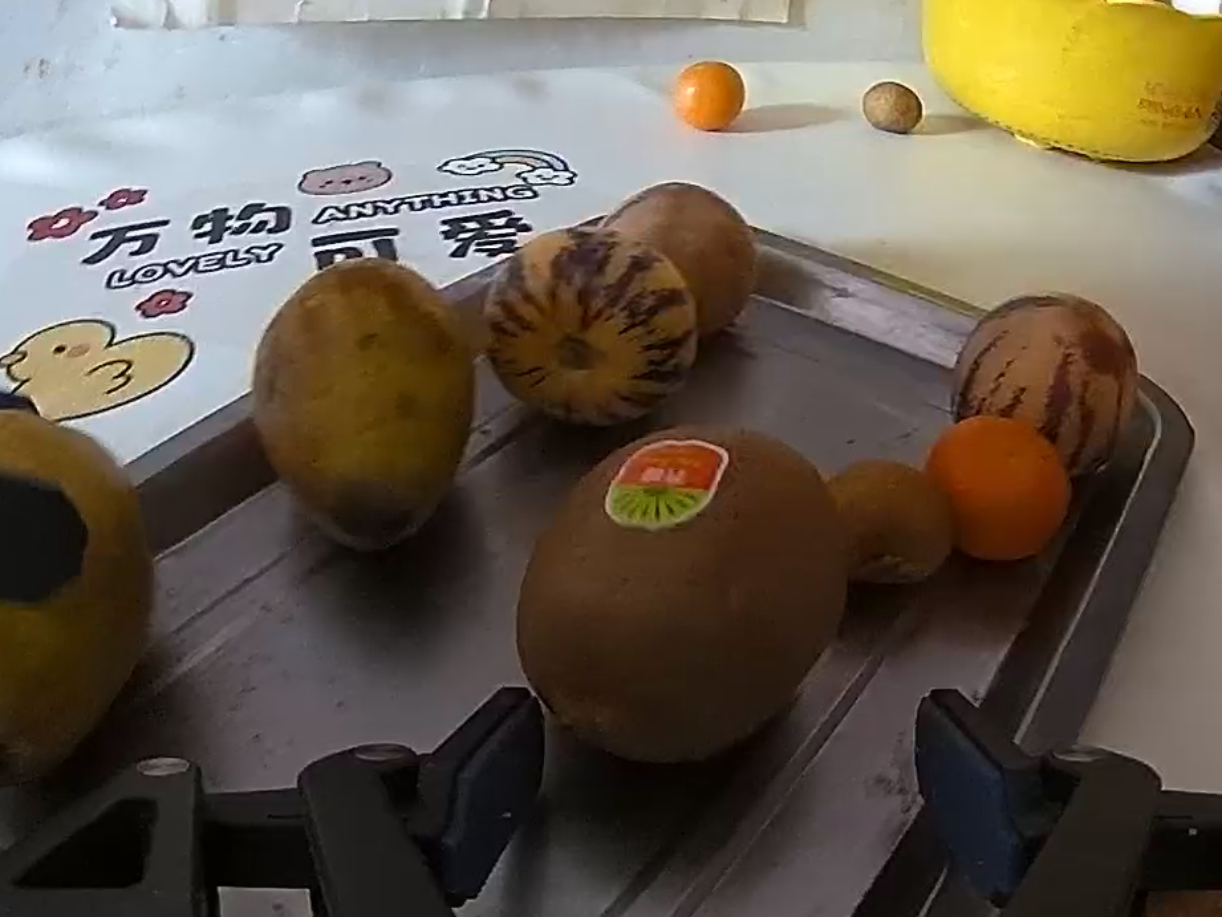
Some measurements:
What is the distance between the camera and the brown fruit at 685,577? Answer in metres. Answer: 0.137 m
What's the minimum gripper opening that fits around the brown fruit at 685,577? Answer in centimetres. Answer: 4.5 cm
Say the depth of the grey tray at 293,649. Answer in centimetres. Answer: 18.6 cm
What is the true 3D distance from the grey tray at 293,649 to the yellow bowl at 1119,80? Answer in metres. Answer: 0.422 m
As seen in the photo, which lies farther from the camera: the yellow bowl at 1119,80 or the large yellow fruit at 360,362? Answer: The yellow bowl
